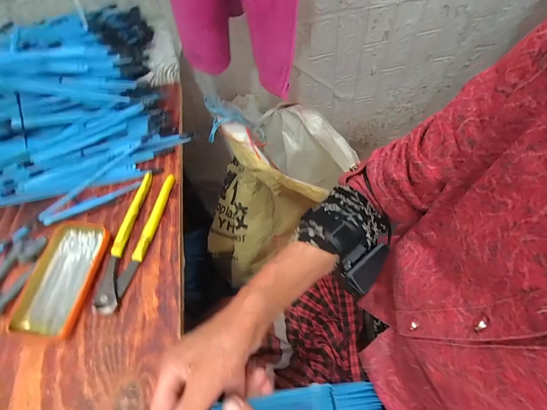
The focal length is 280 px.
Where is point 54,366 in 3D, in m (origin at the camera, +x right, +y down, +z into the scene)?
(-0.255, 0.188, 0.331)

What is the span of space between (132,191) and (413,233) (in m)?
0.40

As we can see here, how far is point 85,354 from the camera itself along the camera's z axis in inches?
13.03

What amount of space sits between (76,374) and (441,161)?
443mm

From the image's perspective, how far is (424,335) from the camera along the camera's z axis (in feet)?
0.89

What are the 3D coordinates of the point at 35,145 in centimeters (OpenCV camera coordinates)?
(-37.2, -9.4, 44.3)

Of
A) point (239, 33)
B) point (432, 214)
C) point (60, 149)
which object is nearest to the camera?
point (432, 214)

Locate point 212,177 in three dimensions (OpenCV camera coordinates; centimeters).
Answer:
(-24.9, -11.1, 115.4)

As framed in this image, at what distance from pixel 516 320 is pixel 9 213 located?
615 mm

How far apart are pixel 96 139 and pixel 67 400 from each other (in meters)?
0.35

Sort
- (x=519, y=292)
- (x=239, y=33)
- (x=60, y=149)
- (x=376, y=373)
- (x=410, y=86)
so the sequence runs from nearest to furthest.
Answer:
(x=519, y=292) < (x=376, y=373) < (x=60, y=149) < (x=239, y=33) < (x=410, y=86)

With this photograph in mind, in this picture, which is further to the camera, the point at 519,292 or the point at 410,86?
the point at 410,86

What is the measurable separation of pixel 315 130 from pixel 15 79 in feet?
1.65

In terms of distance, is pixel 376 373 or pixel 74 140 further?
pixel 74 140

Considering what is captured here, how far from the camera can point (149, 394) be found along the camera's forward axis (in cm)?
30.9

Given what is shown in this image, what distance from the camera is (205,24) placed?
46.7 centimetres

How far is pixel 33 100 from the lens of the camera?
0.43m

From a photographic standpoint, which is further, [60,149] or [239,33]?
[239,33]

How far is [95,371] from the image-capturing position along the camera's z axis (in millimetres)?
322

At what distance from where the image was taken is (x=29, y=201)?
0.44m

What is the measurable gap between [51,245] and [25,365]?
148mm

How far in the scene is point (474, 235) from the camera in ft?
0.73

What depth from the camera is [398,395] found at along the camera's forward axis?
384mm
